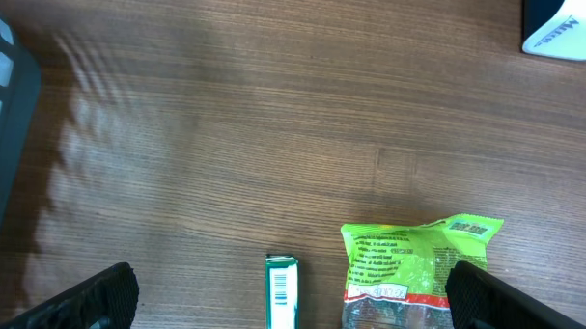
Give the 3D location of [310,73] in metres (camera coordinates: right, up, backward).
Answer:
(0.016, 0.084, -0.291)

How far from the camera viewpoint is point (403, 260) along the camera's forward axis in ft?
0.79

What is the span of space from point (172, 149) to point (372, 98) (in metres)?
0.18

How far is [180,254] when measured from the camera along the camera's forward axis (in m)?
0.26

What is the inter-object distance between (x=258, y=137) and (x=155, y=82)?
10.2cm

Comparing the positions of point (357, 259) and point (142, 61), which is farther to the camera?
point (142, 61)

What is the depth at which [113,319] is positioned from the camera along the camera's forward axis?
0.08 m

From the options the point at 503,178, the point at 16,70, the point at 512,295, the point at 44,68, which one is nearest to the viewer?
the point at 512,295

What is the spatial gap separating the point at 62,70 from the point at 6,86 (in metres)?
0.06

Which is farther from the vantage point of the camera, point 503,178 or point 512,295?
point 503,178

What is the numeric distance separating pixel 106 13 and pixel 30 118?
4.41 inches

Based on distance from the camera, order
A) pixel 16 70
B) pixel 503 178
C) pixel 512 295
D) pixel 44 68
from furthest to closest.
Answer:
1. pixel 503 178
2. pixel 44 68
3. pixel 16 70
4. pixel 512 295

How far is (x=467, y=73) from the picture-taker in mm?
307

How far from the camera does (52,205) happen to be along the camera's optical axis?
253mm

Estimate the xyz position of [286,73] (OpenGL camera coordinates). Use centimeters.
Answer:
(-0.6, 8.3, -28.8)

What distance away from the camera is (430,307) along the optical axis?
245mm

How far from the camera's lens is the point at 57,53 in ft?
0.89

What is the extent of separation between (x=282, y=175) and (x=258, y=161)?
2.4 centimetres

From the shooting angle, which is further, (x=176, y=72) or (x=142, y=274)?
(x=176, y=72)

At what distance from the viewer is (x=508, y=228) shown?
0.29 meters

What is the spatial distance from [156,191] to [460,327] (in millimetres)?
240

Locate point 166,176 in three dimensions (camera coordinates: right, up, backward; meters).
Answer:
(-0.107, -0.010, -0.265)

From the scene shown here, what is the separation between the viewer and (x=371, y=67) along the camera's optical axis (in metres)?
0.30
